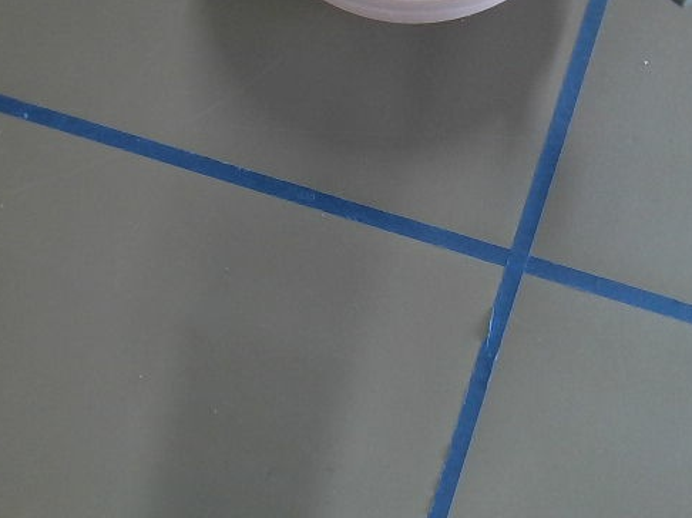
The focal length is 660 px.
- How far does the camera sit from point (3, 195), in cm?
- It's 37.5 cm away.
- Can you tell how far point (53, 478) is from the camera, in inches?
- It's 14.4 in away.
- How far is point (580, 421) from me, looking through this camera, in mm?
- It's roughly 353 mm from the lens.
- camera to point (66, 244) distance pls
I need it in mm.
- I'd estimate 372 mm.
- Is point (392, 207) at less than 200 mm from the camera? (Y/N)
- N
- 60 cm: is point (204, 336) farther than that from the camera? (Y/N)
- N
